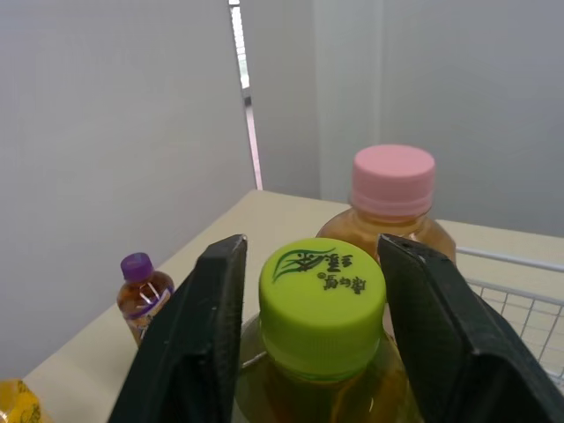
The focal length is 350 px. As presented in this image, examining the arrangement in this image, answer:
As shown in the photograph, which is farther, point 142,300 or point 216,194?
point 216,194

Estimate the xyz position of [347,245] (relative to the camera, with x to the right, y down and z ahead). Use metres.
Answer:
(0.016, 0.008, 0.089)

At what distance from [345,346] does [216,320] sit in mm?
28

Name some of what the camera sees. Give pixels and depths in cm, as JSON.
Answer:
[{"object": "small purple-capped bottle", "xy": [141, 295], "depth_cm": 33.9}, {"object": "lime cap", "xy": [321, 305], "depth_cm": 7.2}]

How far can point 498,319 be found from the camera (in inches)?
2.49

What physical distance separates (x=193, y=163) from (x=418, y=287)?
71.3 cm

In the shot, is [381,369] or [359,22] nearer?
[381,369]

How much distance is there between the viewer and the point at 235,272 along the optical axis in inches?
3.09

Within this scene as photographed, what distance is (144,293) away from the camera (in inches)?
13.36

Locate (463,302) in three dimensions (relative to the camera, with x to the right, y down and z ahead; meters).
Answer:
(0.033, 0.017, 0.064)

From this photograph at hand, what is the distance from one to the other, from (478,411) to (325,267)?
3.9 cm

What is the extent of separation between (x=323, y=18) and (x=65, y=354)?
0.735 m

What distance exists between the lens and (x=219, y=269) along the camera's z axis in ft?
0.241

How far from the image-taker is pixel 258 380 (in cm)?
8.8

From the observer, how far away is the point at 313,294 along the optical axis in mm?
75

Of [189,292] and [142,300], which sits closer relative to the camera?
[189,292]

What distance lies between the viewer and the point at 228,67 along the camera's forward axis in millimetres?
780

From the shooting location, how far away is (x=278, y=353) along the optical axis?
7.6 centimetres
